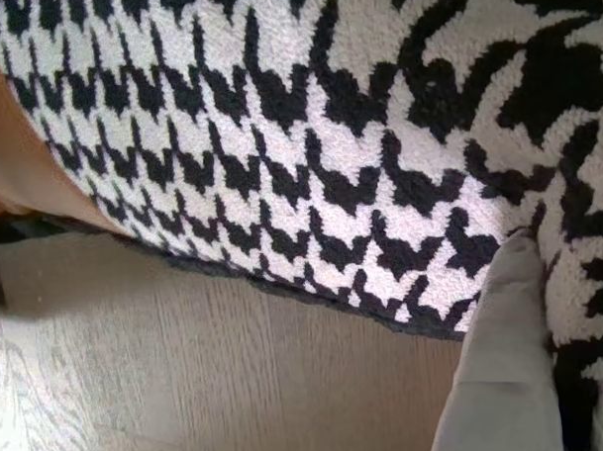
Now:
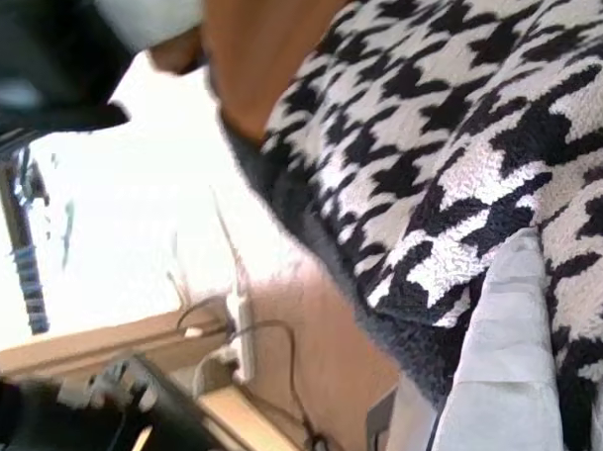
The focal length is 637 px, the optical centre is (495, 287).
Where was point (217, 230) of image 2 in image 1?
out of view
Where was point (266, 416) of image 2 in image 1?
out of view
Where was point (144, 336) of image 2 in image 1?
out of view
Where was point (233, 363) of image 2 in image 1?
out of view
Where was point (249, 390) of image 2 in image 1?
out of view
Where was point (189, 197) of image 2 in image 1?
out of view
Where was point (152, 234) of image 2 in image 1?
out of view
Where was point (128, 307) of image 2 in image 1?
out of view
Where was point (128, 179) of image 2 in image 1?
out of view
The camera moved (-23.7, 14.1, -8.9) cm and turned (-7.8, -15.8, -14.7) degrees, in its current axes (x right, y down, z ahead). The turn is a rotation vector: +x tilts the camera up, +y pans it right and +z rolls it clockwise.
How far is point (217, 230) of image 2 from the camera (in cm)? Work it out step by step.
In image 1: out of view, so can't triangulate
Depth ≈ 146.0 cm
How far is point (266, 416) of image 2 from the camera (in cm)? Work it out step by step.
In image 1: out of view, so can't triangulate
Depth ≈ 140.5 cm
